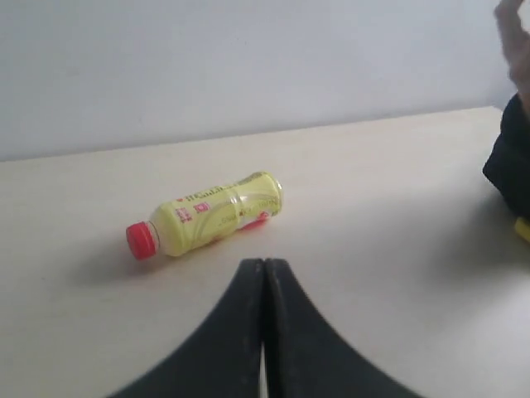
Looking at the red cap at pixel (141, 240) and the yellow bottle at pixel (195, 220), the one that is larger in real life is the yellow bottle.
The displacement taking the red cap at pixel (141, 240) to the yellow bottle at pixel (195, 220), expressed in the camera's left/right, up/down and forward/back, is 2 inches to the right, 1 inch up and 1 inch forward.
